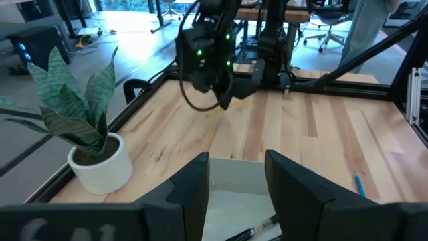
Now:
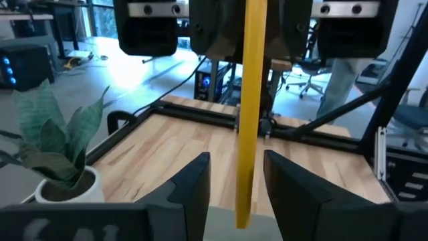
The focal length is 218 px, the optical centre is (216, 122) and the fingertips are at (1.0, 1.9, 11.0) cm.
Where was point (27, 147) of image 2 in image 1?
[49, 113]
